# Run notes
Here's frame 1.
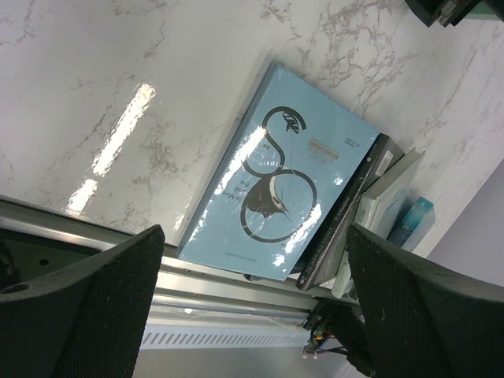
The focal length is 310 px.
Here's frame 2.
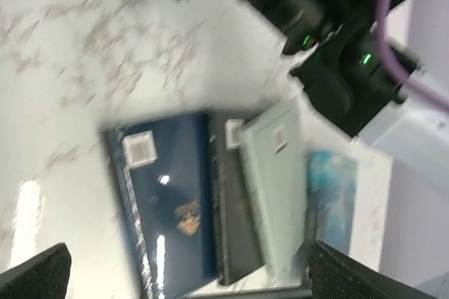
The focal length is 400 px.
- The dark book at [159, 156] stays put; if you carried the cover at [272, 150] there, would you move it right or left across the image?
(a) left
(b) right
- a
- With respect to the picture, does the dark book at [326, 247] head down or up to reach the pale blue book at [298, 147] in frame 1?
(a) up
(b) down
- a
